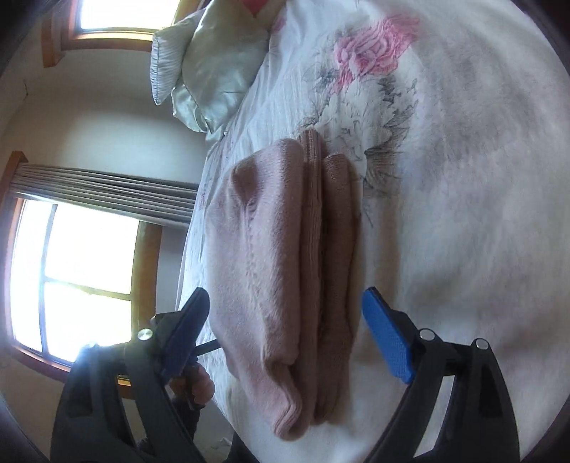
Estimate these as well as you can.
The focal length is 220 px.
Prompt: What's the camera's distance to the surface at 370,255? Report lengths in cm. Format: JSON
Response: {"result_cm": 13.4}

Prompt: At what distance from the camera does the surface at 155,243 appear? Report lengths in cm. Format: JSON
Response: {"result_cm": 146.4}

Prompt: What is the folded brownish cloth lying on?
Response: The folded brownish cloth is lying on the bed.

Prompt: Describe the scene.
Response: A tilted view of a bedroom shows a bed with a pale sheet and a folded mauve-brown cloth lying on it. Pale pillows rest at the far end, and bright windows with wooden frames are on the left. Dark gripper fingers reach in from the bottom edge.

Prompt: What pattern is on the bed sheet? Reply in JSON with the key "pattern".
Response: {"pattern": "floral"}

